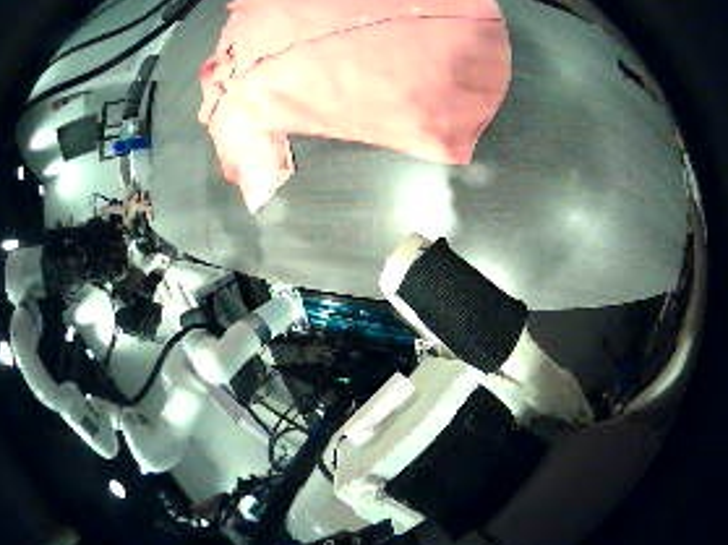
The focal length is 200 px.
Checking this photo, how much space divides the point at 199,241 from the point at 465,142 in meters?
0.79

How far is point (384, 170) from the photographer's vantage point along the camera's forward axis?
250 mm

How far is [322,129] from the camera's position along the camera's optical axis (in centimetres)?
25.3

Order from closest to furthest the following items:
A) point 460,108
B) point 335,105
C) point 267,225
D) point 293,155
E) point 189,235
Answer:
point 460,108 < point 335,105 < point 293,155 < point 267,225 < point 189,235

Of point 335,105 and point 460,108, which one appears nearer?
point 460,108

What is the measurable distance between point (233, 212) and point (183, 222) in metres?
0.42

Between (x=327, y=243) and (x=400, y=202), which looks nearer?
(x=400, y=202)

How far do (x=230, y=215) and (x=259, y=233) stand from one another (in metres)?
0.12

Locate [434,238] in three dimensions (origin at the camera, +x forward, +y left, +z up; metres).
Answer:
(0.264, -0.098, 0.046)

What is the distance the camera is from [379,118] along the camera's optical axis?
0.721 ft

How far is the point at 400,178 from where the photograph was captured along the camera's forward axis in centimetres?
24.7

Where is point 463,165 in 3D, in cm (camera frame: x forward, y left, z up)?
(21.0, -12.5, 12.9)

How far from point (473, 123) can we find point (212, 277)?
84.43 inches

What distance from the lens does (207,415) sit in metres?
2.62

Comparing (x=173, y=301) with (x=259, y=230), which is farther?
(x=173, y=301)

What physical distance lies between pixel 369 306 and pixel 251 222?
0.34 m

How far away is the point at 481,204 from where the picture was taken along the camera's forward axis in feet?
0.72

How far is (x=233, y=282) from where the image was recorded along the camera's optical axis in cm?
171.3

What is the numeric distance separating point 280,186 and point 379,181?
0.19 meters

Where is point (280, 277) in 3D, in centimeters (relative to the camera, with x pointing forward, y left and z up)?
(42.8, 19.1, -1.3)

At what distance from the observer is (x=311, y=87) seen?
0.22 metres

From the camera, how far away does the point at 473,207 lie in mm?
226

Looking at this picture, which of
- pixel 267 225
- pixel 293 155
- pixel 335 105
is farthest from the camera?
pixel 267 225
